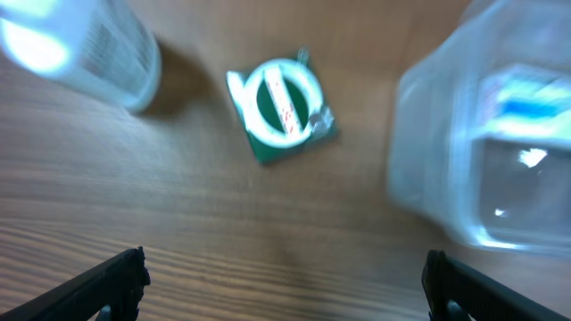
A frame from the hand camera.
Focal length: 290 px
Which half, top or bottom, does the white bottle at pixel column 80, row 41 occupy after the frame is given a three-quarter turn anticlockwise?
top
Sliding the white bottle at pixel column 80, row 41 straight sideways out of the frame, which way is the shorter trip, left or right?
left
